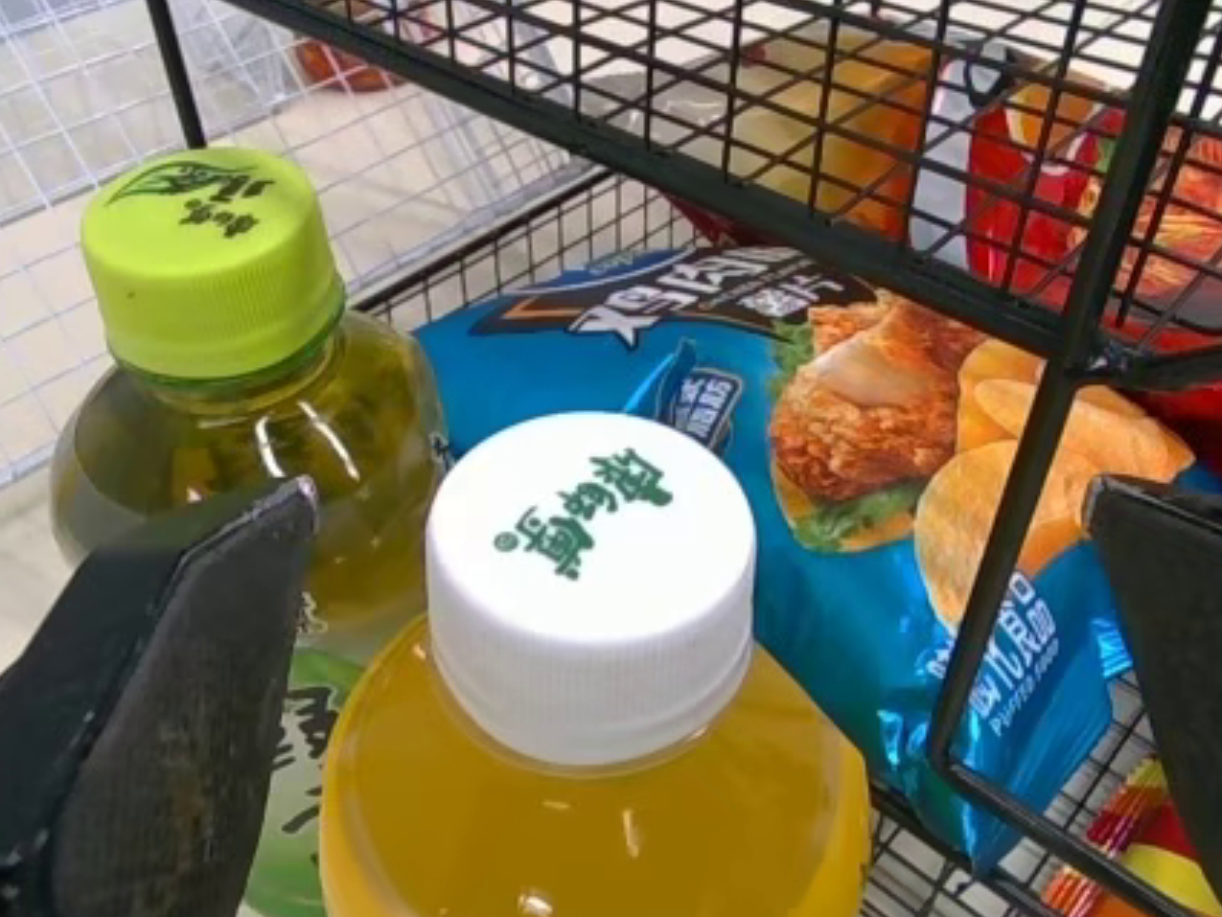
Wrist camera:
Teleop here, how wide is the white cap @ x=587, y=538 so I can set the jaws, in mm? Something like 28 mm.
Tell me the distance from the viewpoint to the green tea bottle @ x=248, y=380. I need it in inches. Maybe 5.9 in.
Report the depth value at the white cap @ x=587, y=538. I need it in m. It's 0.100 m away.
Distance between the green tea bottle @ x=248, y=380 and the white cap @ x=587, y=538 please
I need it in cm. They're about 7.0 cm apart.
